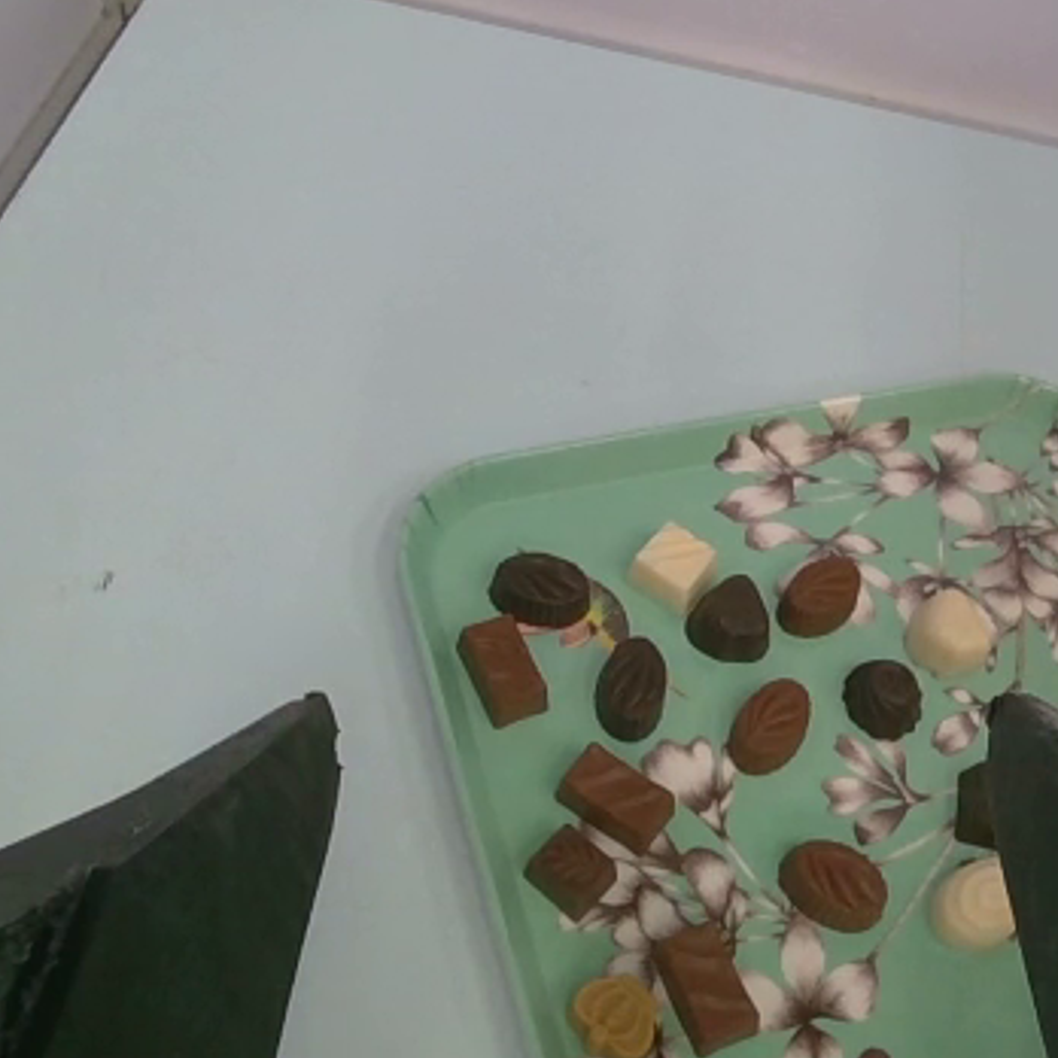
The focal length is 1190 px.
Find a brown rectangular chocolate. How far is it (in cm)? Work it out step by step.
Location: (606, 788)
Edge pixels: (569, 768), (660, 829)
Span in pixels = sqrt((660 - 569)**2 + (829 - 768)**2) = 110 px
Actual span ~ 3.5 cm
Depth = focal length * actual span / span in pixels = 1190 * 3.5 / 110 = 37.9 cm
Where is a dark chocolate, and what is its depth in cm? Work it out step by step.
Location: (728, 627)
Edge pixels: (728, 579), (728, 661)
Span in pixels = 661 - 579 = 82 px
Actual span ~ 3.0 cm
Depth = focal length * actual span / span in pixels = 1190 * 3.0 / 82 = 43.5 cm
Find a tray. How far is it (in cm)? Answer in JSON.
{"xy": [895, 1047], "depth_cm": 36.3}
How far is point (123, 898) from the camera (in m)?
0.092
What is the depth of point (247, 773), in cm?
11.9
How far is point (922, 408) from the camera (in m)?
0.510
